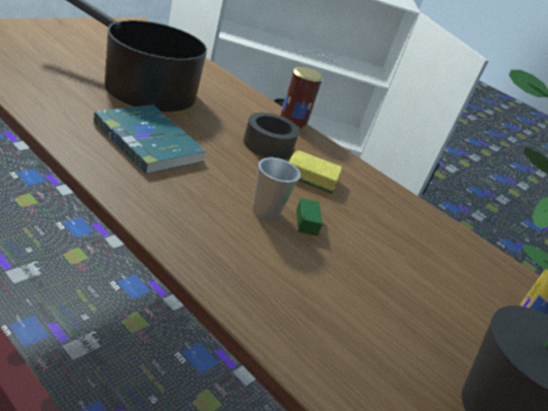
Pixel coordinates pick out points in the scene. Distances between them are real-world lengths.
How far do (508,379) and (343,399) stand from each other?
7.25 inches

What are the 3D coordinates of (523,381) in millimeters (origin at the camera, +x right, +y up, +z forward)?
(266, -187, 564)

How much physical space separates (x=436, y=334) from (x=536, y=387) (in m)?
0.204

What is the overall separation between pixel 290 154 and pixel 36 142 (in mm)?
466

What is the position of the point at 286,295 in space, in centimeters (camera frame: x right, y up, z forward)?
(1.8, -12.5, 73.9)

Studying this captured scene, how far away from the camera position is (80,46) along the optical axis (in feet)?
4.080

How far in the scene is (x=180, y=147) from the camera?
0.945m

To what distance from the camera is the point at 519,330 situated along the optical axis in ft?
2.025

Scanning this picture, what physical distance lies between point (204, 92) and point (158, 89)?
179 millimetres

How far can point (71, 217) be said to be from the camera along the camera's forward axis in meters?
1.941

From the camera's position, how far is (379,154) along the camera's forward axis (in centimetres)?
218.0

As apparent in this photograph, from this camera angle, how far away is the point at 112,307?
1653 millimetres

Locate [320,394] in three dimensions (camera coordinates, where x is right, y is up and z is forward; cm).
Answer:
(5.4, -21.9, 61.8)

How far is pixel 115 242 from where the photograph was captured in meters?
1.897

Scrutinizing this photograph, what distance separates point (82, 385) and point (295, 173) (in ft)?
3.079

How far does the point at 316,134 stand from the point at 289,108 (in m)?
0.086

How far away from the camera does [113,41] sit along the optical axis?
1028mm

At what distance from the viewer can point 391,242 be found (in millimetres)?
919
